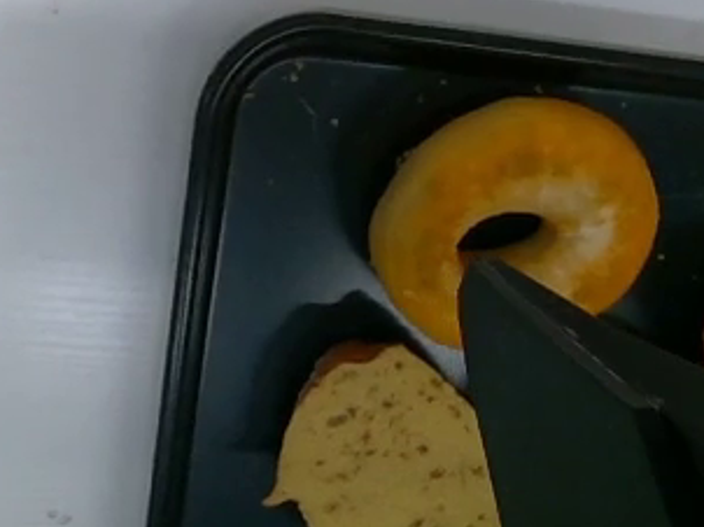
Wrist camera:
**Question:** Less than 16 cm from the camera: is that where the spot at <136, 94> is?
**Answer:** No.

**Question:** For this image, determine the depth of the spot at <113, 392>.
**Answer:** 32.5 cm.

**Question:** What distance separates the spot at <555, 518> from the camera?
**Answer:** 11.1 cm.

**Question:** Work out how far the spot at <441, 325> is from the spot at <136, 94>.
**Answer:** 12.5 cm.

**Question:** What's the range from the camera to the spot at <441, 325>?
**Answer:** 30.8 cm.

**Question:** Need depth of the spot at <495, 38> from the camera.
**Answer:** 30.0 cm.

